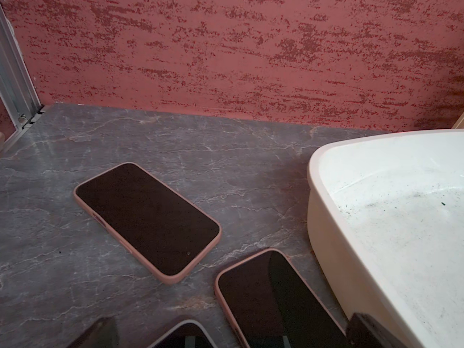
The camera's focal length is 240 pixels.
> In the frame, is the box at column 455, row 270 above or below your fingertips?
Above.
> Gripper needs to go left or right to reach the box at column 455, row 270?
Right.
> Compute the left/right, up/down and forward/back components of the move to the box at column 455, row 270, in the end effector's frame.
22.7cm right / 9.6cm down / 12.5cm forward.
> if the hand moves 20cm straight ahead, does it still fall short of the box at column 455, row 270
No
